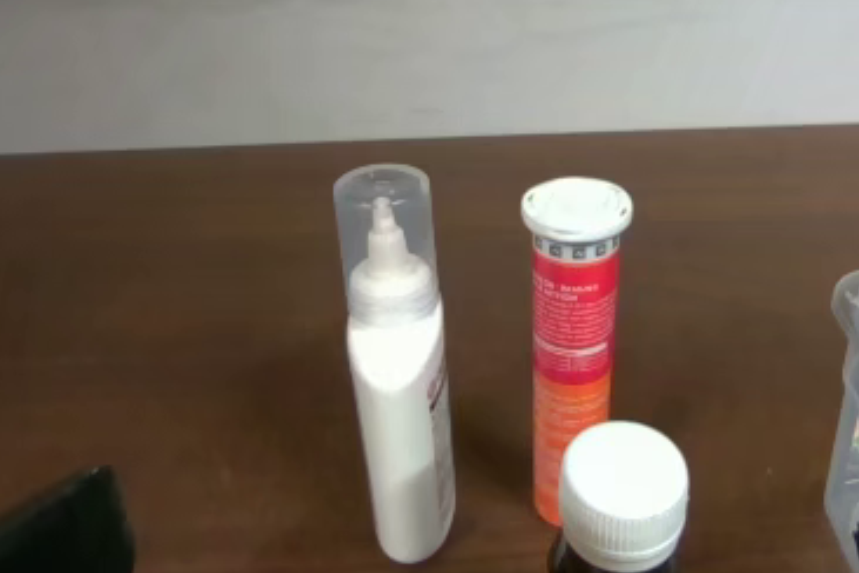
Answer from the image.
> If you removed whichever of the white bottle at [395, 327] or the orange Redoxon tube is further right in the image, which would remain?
The white bottle
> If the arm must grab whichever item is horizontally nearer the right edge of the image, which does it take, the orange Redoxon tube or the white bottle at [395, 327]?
The orange Redoxon tube
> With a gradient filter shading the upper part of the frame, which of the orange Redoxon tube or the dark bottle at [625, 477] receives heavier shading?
The orange Redoxon tube
